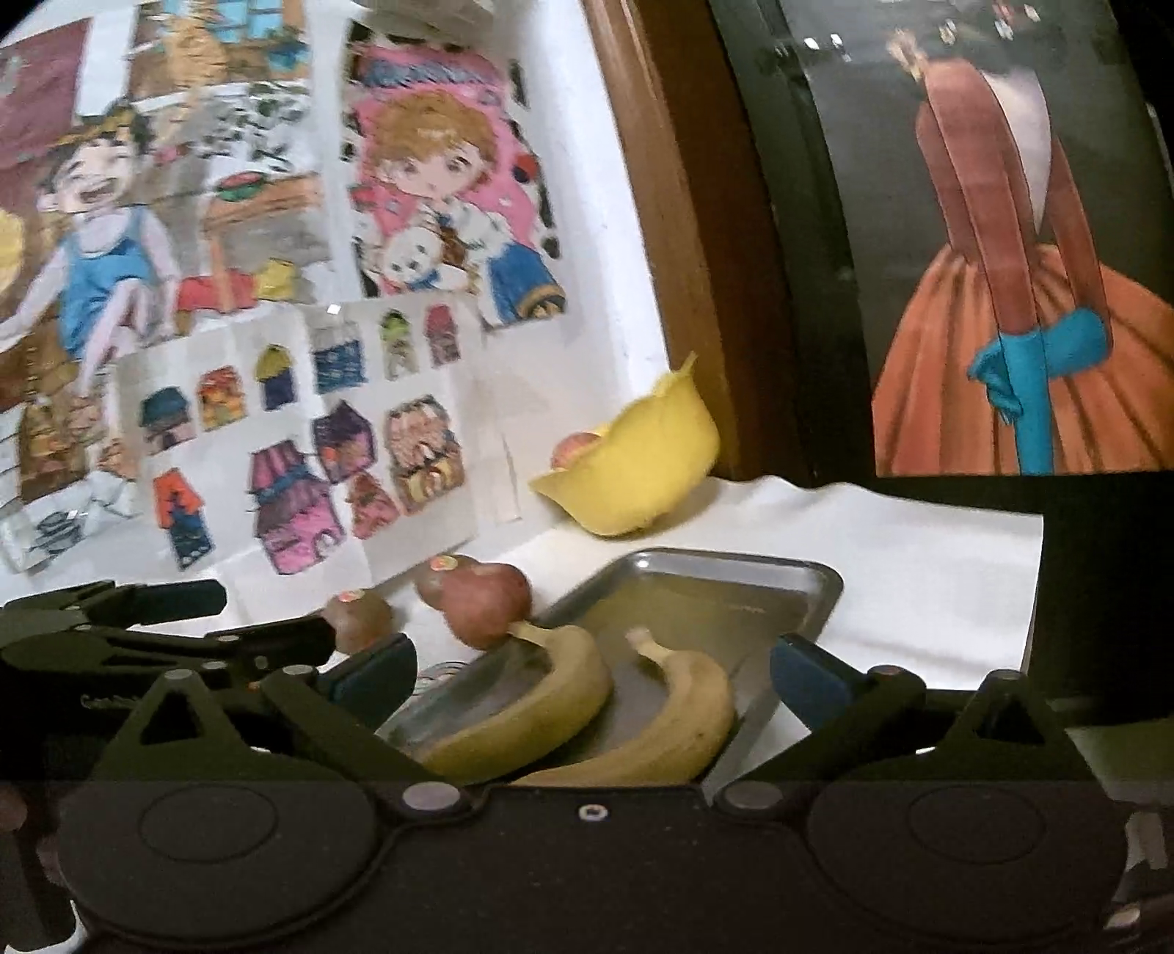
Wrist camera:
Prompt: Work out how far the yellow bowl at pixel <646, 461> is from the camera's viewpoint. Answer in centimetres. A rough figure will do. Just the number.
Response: 48

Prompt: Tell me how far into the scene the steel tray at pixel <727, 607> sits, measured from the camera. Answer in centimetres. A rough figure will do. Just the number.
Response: 39

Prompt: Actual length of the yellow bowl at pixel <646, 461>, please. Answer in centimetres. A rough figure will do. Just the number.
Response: 17

